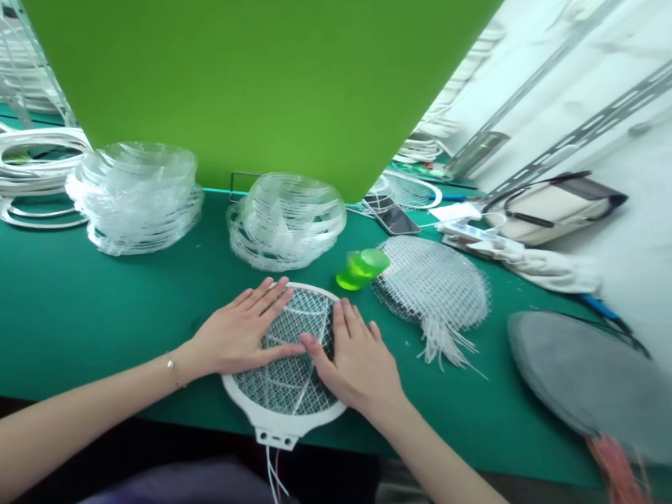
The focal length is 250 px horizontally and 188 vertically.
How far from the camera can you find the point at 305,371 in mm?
329

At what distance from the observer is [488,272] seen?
0.628 metres

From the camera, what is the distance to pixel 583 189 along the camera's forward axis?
25.99 inches

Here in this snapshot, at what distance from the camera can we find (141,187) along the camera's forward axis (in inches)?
12.14

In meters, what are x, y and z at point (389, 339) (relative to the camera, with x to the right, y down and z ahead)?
(0.074, 0.174, 0.432)

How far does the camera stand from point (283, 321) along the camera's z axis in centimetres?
36.1

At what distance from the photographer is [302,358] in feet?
1.090

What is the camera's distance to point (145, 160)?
368mm

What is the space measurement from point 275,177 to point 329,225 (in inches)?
6.72

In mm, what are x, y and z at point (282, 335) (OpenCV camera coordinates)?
(-74, 152, 349)

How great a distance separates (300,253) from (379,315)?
18.3cm

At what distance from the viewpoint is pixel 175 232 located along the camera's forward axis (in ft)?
1.267

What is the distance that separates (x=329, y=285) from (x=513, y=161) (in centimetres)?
80.5

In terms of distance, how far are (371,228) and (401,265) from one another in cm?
15.4

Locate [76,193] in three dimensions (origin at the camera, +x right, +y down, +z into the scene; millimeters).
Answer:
(-348, -107, 252)

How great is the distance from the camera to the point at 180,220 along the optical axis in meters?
0.387
